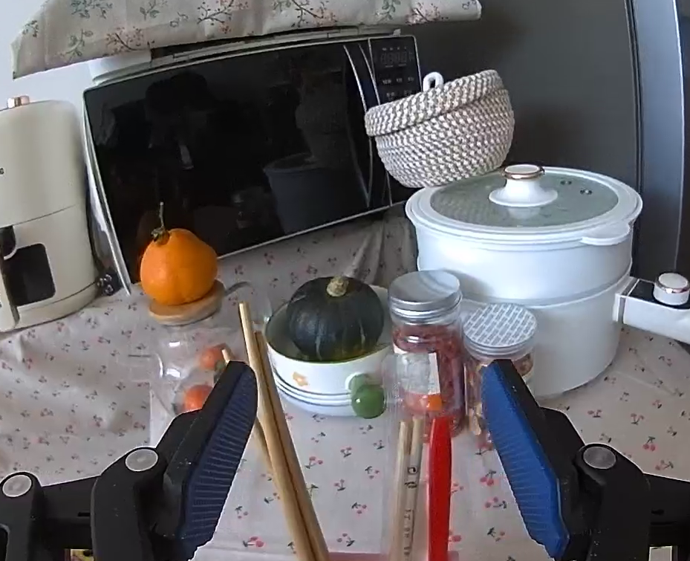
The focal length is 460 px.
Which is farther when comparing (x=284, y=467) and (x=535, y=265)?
(x=535, y=265)

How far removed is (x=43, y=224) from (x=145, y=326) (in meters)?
0.196

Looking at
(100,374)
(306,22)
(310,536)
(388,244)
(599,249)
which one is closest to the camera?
(310,536)

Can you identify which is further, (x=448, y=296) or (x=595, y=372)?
(x=595, y=372)

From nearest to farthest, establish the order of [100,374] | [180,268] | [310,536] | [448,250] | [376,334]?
[310,536]
[448,250]
[180,268]
[376,334]
[100,374]

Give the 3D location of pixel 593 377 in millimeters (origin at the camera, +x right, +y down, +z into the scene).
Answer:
(242, 99, 397)

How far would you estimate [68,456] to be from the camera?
1.755 ft

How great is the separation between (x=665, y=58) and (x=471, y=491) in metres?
0.536

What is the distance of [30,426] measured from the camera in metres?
0.507

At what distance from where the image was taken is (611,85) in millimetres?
501

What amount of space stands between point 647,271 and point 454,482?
0.433m

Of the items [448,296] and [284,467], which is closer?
[284,467]

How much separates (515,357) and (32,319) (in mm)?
580

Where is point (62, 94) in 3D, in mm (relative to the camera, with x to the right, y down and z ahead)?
(-445, -278, 571)

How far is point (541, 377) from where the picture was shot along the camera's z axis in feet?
1.256

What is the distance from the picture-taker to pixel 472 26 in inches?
26.97

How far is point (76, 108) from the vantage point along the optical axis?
0.548 metres

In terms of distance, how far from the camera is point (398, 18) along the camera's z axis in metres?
0.525

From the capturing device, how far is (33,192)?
47.9cm

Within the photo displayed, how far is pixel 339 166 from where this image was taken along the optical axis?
23.71 inches

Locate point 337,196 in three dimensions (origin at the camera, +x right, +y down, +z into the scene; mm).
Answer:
(-10, -114, 615)

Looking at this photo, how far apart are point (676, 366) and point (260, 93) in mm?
572

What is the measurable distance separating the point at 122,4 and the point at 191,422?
1.586 feet
